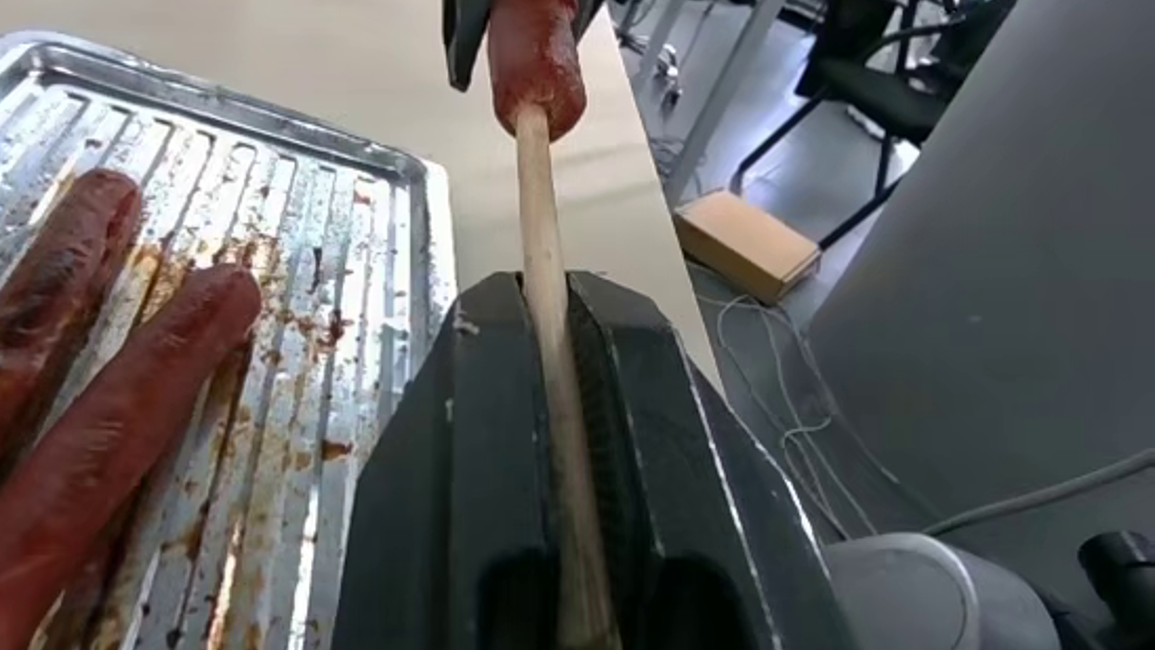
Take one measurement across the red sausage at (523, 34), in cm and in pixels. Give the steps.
True size ≈ 1.6 cm
Endpoints: (489, 38), (573, 30)
Size in pixels = √((573 − 489)² + (38 − 30)²) = 84 px
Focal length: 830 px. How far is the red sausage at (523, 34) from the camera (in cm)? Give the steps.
Distance from the camera = focal length × true size ÷ size in pixels = 830 × 1.6 ÷ 84 = 15.8 cm
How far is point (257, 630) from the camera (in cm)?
14.1
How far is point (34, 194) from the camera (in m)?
0.21
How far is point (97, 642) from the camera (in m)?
0.13
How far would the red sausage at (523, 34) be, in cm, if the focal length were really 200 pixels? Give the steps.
Distance from the camera = focal length × true size ÷ size in pixels = 200 × 1.6 ÷ 84 = 3.8 cm
